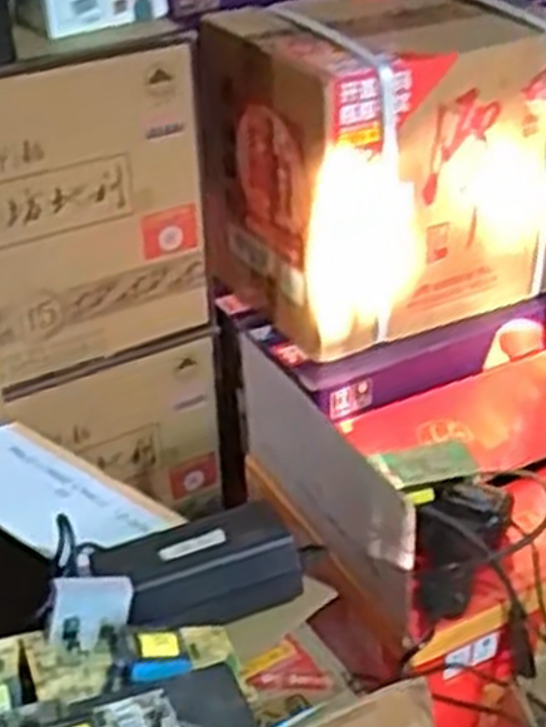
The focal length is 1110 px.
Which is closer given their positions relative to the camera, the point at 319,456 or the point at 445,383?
the point at 319,456

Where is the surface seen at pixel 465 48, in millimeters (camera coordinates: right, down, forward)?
(175, -286, 1028)

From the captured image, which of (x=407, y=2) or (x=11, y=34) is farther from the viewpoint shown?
(x=407, y=2)

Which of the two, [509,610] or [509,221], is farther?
[509,221]

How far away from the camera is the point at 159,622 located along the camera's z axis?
0.803m

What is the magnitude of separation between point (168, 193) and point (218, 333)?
17.4 cm

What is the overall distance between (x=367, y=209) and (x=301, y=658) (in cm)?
44.5

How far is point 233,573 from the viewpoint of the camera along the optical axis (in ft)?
2.680

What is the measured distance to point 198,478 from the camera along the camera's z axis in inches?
51.53

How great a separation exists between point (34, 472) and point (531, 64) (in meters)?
0.597

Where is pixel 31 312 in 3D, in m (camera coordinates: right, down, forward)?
(-0.233, -0.048, 1.092)

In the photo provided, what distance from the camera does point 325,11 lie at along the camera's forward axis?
1159 millimetres

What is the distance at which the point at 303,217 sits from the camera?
1071 mm

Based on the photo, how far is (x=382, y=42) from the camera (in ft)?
3.450

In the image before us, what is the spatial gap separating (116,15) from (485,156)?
374mm

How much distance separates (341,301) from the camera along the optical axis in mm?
1108

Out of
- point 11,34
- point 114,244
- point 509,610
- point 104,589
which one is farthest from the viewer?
point 114,244

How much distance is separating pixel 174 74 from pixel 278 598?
0.501m

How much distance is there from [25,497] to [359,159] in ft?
1.410

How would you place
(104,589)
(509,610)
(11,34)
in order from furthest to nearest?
(11,34) → (509,610) → (104,589)

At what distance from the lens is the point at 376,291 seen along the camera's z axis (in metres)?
1.116

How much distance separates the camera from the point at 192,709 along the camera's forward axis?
0.702 meters

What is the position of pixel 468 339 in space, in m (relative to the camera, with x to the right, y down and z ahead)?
(0.206, -0.025, 1.168)
